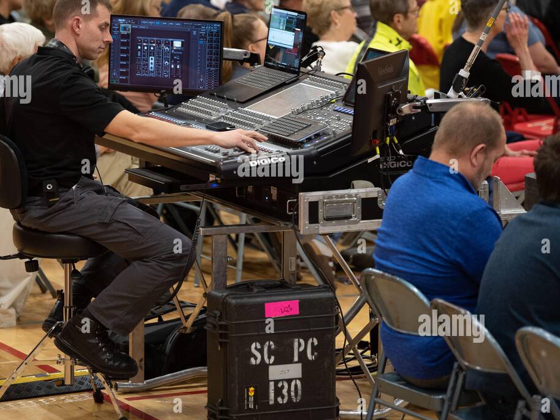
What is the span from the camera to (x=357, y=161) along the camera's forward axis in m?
7.95

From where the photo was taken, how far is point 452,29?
12.3 metres

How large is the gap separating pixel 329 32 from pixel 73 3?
3772 mm

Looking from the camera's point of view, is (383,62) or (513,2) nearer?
(383,62)

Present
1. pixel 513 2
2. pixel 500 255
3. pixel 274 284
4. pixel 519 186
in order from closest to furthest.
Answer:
pixel 500 255
pixel 274 284
pixel 519 186
pixel 513 2

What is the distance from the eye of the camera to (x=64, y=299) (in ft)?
26.8

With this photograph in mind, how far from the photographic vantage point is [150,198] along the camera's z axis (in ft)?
28.4

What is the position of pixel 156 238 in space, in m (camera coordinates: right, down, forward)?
(-0.43, 0.10, 7.93)

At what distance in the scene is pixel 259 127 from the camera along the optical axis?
8.25 metres

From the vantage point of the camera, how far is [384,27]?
36.8 feet

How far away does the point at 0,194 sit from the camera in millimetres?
7895

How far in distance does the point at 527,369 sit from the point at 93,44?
2817 millimetres

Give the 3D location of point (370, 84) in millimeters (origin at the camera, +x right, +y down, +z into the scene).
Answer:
(305, -420, 7584)

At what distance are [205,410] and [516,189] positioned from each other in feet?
7.81

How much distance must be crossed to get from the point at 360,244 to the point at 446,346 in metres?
3.68

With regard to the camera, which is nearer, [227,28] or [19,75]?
[19,75]

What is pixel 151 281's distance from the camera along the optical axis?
791 centimetres

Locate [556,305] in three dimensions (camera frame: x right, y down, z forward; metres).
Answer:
(0.72, 0.25, 5.92)

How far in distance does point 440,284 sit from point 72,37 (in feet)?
6.90

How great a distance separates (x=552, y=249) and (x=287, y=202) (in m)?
2.09

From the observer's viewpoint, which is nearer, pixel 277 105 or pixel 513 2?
pixel 277 105

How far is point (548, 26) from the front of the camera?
50.2 ft

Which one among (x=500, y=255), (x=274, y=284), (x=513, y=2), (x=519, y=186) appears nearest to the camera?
(x=500, y=255)
